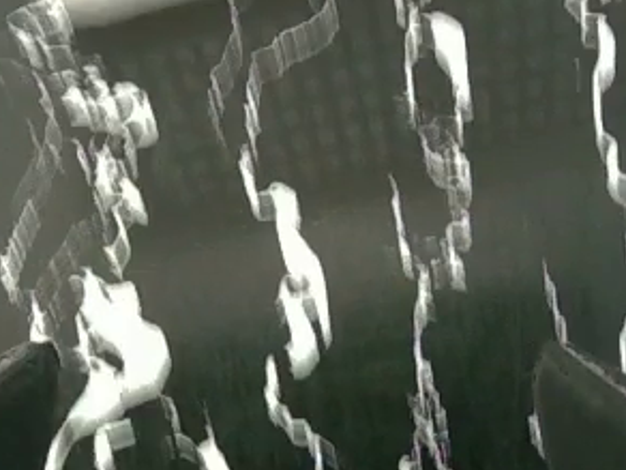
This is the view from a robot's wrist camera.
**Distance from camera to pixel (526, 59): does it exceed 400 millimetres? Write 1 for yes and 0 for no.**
0

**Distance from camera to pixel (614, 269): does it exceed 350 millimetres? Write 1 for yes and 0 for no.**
0

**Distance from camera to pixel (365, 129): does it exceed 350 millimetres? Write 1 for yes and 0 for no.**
0

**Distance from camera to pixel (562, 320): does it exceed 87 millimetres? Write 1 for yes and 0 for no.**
1

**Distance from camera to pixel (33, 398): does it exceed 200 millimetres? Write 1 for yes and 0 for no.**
0

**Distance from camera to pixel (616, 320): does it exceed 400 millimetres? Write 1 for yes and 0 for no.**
0

